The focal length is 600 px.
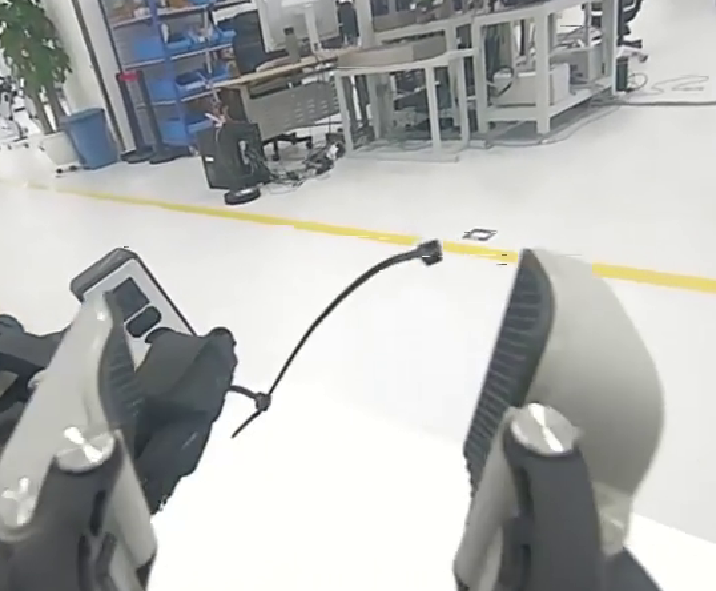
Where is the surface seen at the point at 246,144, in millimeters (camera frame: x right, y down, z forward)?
(-796, -1059, 4076)

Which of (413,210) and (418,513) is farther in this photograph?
(413,210)

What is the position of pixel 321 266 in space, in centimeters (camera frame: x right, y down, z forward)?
(-18.6, -13.6, 275.9)

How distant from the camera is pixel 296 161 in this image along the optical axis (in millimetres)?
4375

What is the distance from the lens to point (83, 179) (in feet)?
17.561

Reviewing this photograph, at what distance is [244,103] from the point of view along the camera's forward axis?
420.4 centimetres

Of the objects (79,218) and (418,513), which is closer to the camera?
(418,513)

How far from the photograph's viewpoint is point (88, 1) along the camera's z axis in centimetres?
521.1

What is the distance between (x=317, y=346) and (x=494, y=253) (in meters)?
0.938

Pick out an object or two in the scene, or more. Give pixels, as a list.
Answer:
- zip tie (318, 325)

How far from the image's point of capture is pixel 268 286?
2.655m

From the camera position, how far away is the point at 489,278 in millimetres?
2422

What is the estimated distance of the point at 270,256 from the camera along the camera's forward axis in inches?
117.97

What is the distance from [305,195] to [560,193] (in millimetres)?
1535

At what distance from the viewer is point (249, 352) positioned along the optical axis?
218.6 centimetres

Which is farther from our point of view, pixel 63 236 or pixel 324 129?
pixel 324 129

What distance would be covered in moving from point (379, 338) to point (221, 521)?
162.5 centimetres

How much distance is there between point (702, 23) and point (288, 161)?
4999mm
